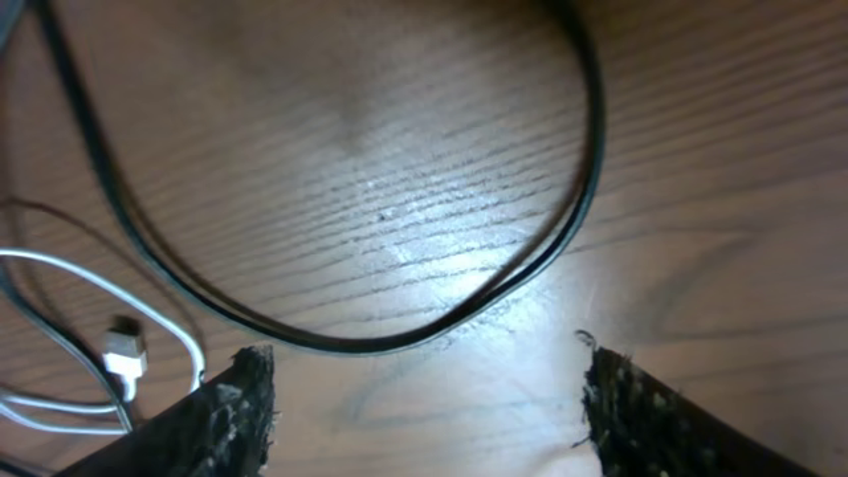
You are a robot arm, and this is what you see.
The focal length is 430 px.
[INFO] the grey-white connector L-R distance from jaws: 129 mm to the left.
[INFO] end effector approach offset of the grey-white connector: 74 mm.
